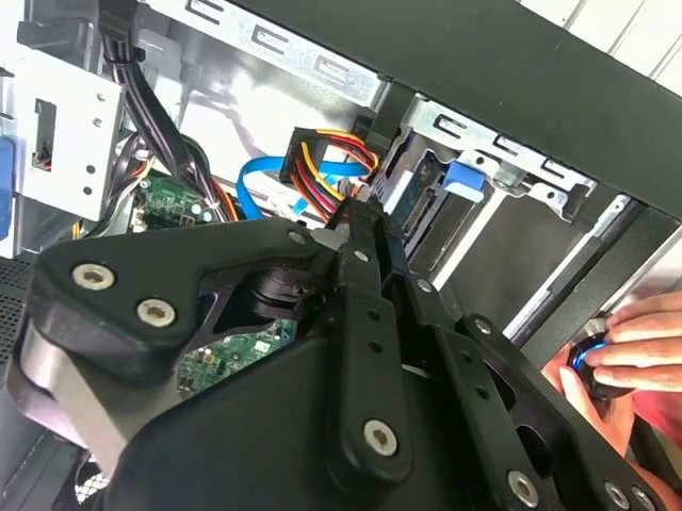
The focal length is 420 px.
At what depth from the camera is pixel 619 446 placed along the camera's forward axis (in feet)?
1.411

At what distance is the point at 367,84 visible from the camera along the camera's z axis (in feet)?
0.478

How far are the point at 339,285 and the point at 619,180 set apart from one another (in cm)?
12.7

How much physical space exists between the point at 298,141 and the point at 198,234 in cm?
11.1

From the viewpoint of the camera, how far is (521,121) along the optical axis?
14.8 centimetres

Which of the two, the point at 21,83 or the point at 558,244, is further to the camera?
the point at 558,244

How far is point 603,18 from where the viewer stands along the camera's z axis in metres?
0.290

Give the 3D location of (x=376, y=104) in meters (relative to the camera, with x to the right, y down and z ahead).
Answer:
(0.014, -0.053, 0.151)

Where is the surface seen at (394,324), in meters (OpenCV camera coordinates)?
(0.012, 0.015, 0.092)

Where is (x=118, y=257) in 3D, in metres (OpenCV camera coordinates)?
(-0.039, 0.001, 0.075)

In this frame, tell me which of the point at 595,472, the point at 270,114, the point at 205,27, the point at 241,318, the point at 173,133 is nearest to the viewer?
the point at 595,472

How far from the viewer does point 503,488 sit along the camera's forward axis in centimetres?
6.4

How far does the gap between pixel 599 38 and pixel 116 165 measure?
0.337 m

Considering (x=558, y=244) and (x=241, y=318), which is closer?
(x=241, y=318)

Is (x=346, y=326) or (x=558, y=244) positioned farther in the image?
(x=558, y=244)

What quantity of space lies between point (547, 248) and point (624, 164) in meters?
0.067

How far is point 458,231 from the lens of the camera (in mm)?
194

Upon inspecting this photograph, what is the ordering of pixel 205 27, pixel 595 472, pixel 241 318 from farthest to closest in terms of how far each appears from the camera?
pixel 205 27
pixel 241 318
pixel 595 472

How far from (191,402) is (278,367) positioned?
1.7 cm

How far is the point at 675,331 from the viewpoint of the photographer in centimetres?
35.9

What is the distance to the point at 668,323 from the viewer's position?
36.3 centimetres

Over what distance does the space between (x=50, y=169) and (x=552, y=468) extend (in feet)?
0.650

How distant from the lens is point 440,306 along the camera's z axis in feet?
0.397
